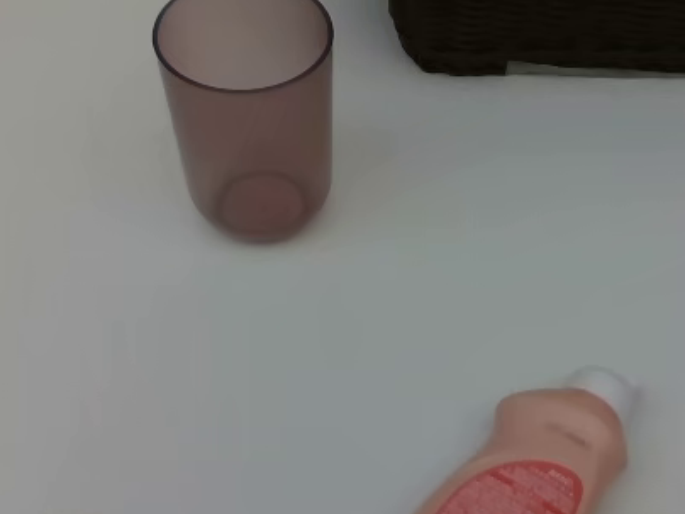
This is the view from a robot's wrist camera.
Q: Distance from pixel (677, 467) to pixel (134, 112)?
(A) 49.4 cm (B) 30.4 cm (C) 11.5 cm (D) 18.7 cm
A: B
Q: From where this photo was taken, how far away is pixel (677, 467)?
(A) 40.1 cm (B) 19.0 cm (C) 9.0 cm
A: A
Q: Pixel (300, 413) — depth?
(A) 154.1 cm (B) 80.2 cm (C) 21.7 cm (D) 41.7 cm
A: D
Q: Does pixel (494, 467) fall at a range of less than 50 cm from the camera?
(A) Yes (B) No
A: A
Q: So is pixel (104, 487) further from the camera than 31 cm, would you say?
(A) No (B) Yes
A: B
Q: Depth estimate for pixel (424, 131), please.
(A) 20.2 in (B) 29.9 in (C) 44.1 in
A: A
